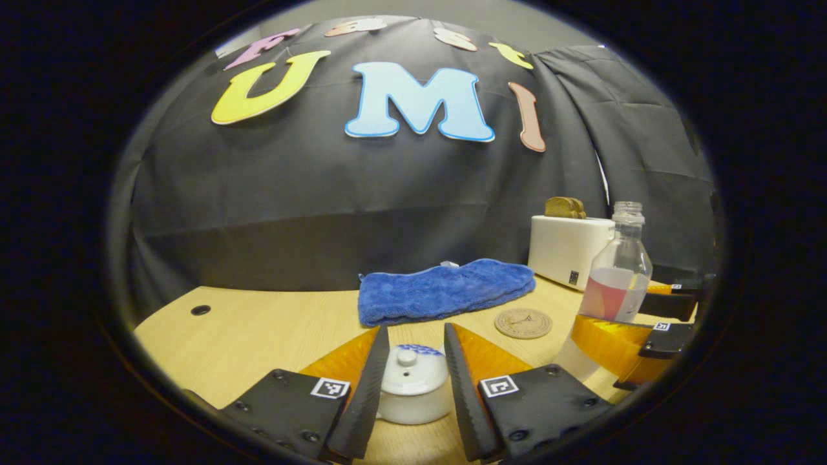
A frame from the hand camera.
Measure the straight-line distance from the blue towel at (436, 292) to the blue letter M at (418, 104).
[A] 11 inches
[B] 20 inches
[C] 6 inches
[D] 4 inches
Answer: B
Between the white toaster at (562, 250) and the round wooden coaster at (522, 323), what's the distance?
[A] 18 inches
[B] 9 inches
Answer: B
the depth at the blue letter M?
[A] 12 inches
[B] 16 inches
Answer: B
